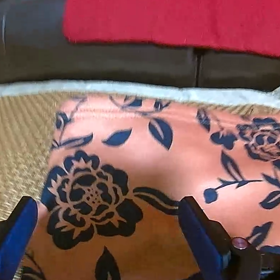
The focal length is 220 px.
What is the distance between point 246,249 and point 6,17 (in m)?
0.452

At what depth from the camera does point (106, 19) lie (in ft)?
1.016

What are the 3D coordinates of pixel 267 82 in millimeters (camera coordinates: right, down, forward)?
(226, -97, 330)

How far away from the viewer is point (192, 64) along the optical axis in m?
0.332

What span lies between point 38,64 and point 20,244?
13.81 inches

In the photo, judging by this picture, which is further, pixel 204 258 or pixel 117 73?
pixel 117 73

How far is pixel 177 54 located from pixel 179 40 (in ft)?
0.076

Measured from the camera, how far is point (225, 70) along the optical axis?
1.089 ft

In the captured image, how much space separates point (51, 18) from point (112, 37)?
11.3 centimetres

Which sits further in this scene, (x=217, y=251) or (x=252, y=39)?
(x=252, y=39)

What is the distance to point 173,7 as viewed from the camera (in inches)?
11.61

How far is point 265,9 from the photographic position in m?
0.275

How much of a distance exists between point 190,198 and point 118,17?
30.3cm

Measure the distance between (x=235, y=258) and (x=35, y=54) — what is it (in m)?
0.401

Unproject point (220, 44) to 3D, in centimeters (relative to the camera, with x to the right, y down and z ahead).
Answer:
(13.2, -14.8, 31.0)

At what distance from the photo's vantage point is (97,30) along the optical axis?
0.317m

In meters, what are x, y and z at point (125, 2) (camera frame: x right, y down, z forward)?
(-0.015, -0.216, 0.299)

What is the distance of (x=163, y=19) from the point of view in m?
0.303

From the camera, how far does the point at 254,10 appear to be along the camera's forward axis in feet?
0.915

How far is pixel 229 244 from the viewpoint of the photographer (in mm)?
75
